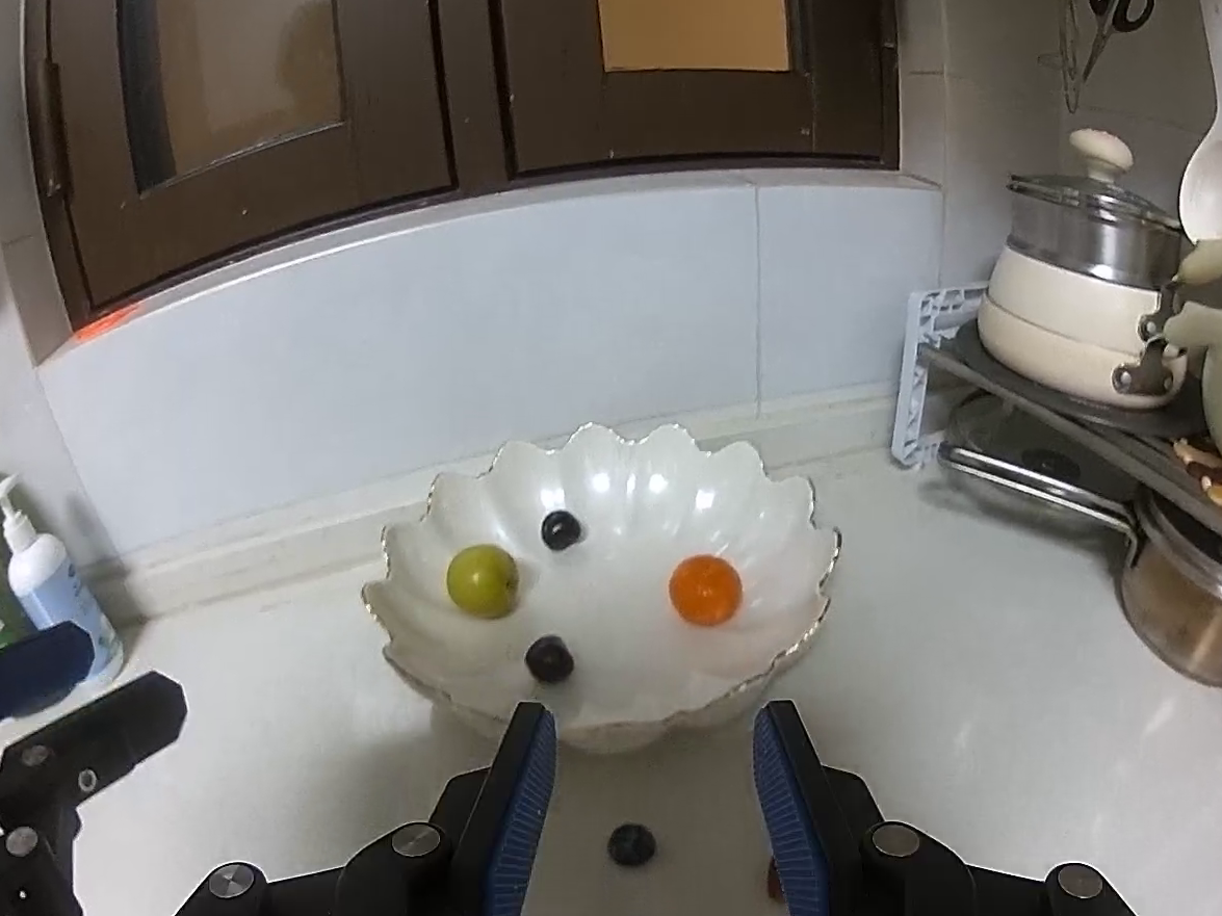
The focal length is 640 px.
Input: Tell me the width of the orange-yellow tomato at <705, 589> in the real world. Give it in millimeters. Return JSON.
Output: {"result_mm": 44}
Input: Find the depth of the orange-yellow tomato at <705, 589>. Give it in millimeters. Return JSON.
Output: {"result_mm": 385}
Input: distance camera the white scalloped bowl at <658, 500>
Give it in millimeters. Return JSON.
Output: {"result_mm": 479}
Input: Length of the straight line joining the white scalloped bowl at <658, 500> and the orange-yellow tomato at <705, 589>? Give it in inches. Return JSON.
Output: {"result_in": 4.5}
